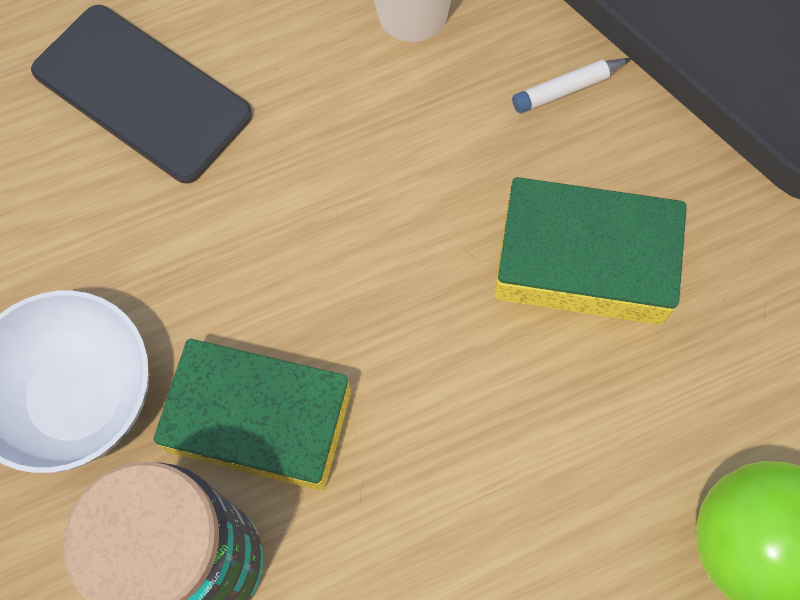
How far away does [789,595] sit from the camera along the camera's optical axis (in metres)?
0.491

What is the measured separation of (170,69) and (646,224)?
1.108 feet

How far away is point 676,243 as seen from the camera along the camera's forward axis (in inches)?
23.14

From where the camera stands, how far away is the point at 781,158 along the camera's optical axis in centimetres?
61.9

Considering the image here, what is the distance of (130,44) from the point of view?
67.7 centimetres

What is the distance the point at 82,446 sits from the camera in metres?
0.580

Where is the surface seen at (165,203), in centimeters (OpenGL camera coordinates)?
(-15.6, 6.4, -64.4)

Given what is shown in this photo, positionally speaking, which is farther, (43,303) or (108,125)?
(108,125)

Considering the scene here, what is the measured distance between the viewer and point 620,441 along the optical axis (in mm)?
584

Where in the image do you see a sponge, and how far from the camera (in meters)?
[592, 251], 0.587 meters

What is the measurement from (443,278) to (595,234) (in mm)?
100

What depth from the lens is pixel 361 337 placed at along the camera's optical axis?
61.0cm

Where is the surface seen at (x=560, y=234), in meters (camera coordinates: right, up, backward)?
(0.098, 0.040, -0.591)

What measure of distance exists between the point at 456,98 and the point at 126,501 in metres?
0.361

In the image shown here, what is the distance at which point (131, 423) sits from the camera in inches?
21.86

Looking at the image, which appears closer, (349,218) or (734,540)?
(734,540)

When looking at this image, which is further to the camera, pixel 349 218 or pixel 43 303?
pixel 349 218

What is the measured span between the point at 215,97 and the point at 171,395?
216 millimetres
